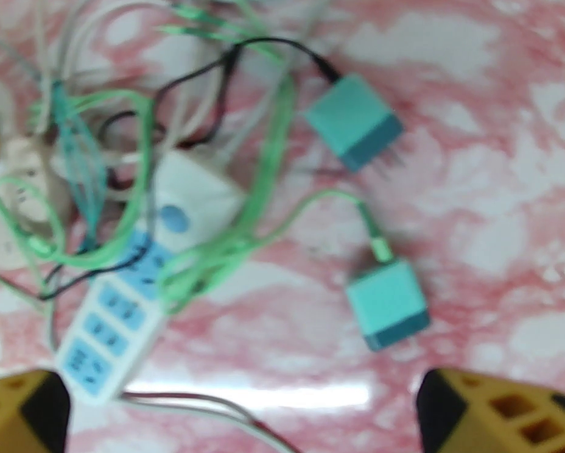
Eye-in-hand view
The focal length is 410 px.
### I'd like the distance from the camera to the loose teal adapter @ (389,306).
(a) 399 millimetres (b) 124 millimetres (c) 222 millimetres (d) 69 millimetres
(c) 222 millimetres

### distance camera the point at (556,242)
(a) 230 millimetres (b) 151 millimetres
(a) 230 millimetres

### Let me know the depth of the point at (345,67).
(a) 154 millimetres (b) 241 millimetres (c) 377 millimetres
(b) 241 millimetres

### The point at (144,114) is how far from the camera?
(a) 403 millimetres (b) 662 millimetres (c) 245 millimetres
(c) 245 millimetres

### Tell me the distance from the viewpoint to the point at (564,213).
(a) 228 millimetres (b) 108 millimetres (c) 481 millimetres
(a) 228 millimetres

